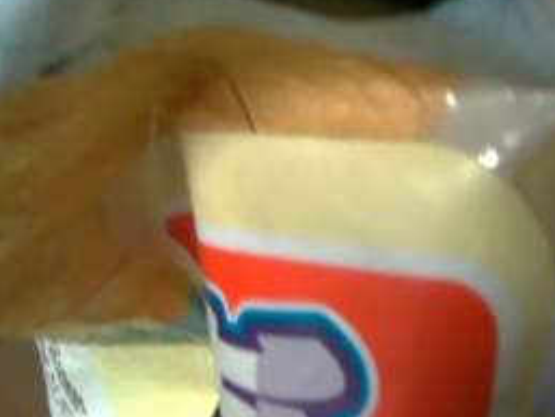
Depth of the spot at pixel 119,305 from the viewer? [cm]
8.2 centimeters, roughly.
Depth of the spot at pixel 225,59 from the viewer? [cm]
6.0 centimeters, roughly.
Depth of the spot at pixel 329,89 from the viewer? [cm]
6.0 centimeters, roughly.
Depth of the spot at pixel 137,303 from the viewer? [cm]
8.3 centimeters, roughly.
